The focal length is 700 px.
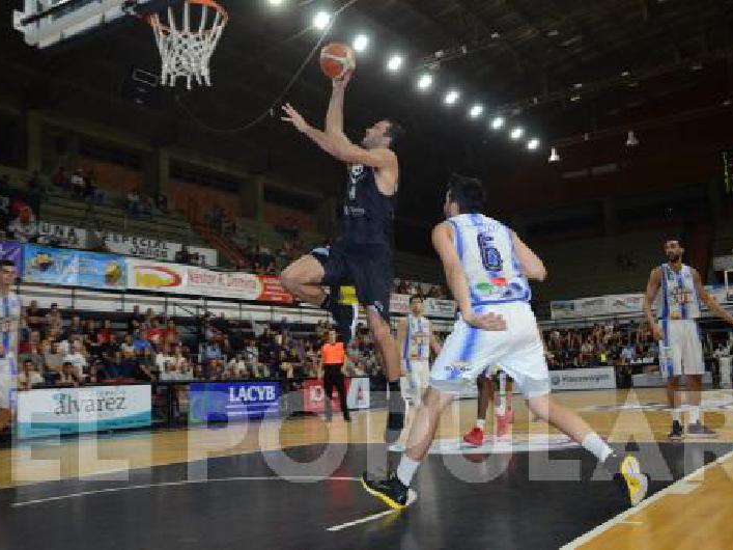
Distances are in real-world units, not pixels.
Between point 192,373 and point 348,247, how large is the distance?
1118cm

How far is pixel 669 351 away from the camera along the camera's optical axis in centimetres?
737

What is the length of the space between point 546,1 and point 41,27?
622 inches

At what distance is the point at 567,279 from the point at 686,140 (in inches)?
330

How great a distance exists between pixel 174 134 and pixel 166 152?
31.1 inches

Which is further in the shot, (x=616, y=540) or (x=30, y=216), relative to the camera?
(x=30, y=216)

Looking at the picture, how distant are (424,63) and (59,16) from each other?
1400 centimetres

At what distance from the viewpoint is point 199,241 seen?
23.3 meters

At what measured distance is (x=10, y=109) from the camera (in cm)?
2071

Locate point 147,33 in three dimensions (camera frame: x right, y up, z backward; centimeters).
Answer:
(-634, 699, -2056)

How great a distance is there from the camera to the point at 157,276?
1739 cm

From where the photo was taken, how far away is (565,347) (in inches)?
1086

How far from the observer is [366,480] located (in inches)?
162

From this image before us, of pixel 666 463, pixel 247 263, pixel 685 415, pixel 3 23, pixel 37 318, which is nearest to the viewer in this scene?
pixel 666 463

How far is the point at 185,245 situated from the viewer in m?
20.4

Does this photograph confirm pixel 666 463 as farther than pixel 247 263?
No

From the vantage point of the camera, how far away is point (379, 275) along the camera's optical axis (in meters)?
5.43

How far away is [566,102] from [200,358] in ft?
70.5

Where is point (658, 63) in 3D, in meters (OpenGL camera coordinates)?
(11.49, 8.29, -27.42)

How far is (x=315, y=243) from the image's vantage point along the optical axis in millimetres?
28414

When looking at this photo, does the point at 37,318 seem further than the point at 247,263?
No

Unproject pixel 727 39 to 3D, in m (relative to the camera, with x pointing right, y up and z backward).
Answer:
(13.71, 8.92, -26.44)

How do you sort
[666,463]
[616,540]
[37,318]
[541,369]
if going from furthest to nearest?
[37,318]
[666,463]
[541,369]
[616,540]
